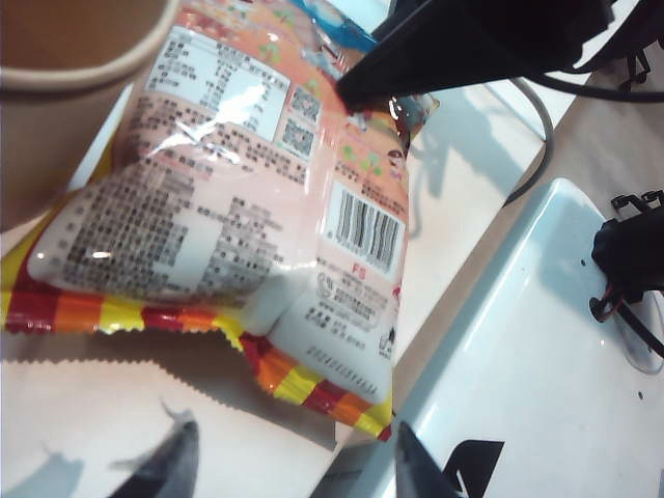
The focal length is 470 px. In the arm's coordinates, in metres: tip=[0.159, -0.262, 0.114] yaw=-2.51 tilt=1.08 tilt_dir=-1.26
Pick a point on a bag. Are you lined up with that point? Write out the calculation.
Bag: at (229, 209)
Where the gripper would land if lowered straight down: (177, 463)
Offset right in the image ≈ -0.012 m (measured in the arm's xy plane; from this camera angle, the point appears right of the landing spot)
Offset up in the image ≈ 0.066 m
Image right, in the arm's axes = (cos(yaw), sin(yaw)) = (cos(-2.51), sin(-2.51)) = (-0.807, -0.590)
Image up, in the arm's axes = (-sin(yaw), cos(yaw)) = (0.590, -0.807)
Move = offset right × image right + offset up × image up = -0.012 × (-0.807, -0.590) + 0.066 × (0.590, -0.807) = (0.049, -0.046) m
Target = tip + move = (0.159, -0.262) + (0.049, -0.046) = (0.208, -0.308) m
Distance to move = √(0.049² + (-0.046)²) = 0.067 m
Lined up (within 0.02 m)? 0.067 ≥ 0.02, so no
